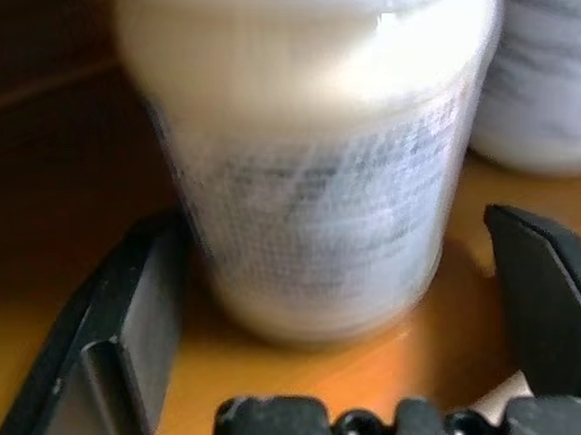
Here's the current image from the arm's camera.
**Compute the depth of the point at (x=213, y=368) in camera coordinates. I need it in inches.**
~4.1 in.

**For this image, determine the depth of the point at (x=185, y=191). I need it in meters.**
~0.086 m.

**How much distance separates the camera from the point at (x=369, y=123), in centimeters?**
~6.3 cm.

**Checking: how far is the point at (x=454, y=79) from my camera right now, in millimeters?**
~67 mm.

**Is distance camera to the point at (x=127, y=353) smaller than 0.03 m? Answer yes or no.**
No.

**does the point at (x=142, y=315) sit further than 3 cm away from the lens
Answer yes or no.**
Yes.

